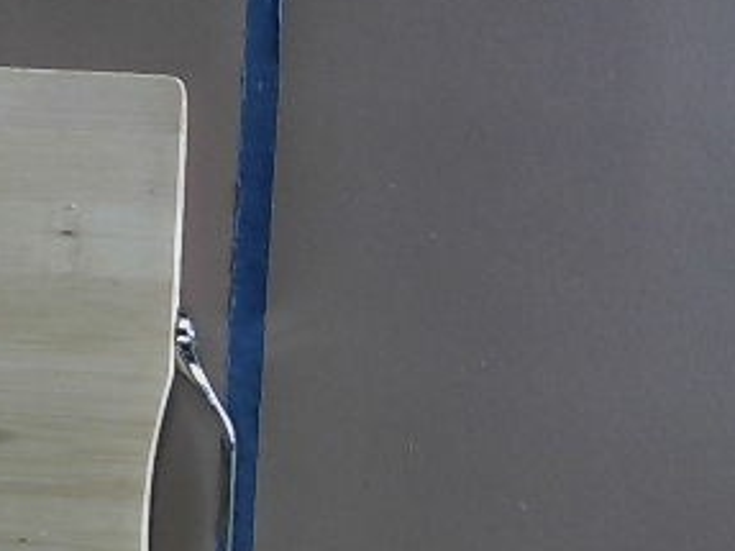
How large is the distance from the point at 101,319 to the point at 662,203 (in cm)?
15.8

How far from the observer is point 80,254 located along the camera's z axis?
1.025 feet

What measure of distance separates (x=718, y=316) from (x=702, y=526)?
0.059 metres

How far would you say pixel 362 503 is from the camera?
338 mm

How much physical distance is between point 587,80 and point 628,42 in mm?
15

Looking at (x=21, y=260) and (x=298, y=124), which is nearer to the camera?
(x=21, y=260)

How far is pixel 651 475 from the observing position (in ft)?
1.132

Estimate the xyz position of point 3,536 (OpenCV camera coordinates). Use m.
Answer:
(-0.099, 0.071, 0.314)

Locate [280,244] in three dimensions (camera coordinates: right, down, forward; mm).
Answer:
(-24, -9, 332)

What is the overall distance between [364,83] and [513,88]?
4.1 centimetres

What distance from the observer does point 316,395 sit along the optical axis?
13.19 inches

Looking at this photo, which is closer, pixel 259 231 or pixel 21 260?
pixel 21 260

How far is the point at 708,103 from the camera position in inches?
13.44

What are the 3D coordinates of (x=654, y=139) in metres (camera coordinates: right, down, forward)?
(0.079, -0.038, 0.341)

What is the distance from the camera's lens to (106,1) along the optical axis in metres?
0.324

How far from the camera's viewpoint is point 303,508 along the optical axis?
336 mm

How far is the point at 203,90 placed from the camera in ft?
1.075

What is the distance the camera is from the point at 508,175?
337mm

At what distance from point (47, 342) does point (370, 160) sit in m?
0.102

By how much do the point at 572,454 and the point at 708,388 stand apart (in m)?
0.042

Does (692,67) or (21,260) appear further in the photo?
(692,67)
